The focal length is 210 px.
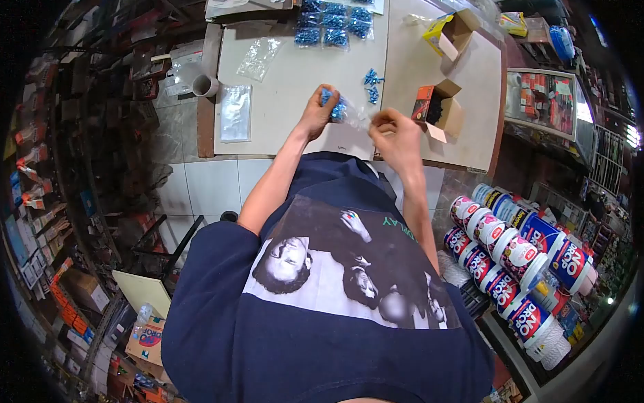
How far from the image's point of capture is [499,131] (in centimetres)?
66.7

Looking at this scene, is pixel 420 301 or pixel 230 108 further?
pixel 230 108

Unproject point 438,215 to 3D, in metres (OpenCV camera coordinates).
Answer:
(1.143, 0.132, 1.840)

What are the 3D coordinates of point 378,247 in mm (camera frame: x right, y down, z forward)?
(75, 61, 272)

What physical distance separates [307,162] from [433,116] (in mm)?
428

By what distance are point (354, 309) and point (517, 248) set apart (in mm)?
1622

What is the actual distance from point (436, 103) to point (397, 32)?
0.848 feet

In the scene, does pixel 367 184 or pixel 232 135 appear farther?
pixel 232 135

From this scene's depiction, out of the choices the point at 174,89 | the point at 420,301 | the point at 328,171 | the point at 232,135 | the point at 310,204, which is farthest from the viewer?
the point at 174,89

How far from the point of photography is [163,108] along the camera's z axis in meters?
1.019

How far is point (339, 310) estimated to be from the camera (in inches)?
6.58

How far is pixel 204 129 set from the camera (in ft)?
1.657

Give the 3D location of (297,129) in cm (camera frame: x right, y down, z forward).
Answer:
(-5.0, -14.8, 41.5)

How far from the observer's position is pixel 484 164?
73.0 centimetres

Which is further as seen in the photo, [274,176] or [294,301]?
[274,176]

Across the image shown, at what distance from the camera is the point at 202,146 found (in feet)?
1.719

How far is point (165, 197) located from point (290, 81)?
1364mm

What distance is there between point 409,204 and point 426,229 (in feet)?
0.199

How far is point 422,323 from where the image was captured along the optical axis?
17.4 centimetres

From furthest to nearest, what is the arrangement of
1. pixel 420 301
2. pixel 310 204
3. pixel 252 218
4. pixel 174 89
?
pixel 174 89 → pixel 252 218 → pixel 310 204 → pixel 420 301

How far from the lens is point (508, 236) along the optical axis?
1103 millimetres

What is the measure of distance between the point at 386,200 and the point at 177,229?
1684 mm

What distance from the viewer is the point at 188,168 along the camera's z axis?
1.241m
